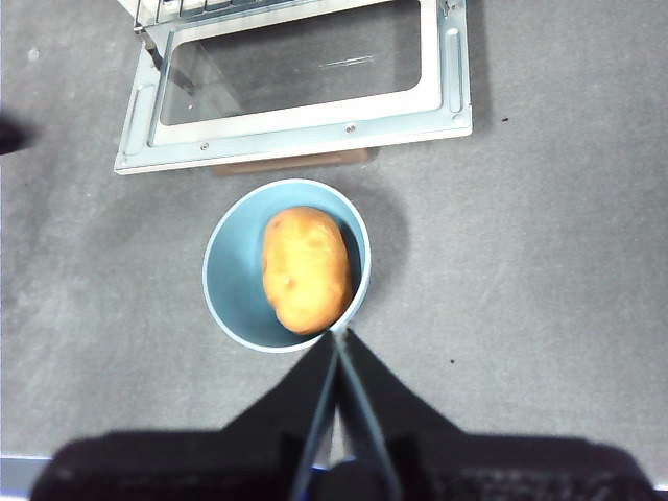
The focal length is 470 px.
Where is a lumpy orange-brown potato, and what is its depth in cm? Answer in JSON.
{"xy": [305, 255], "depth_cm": 30.8}
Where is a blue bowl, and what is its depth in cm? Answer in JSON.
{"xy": [237, 303], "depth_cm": 33.6}
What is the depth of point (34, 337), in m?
0.420
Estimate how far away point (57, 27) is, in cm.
53.4
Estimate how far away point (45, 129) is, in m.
0.491
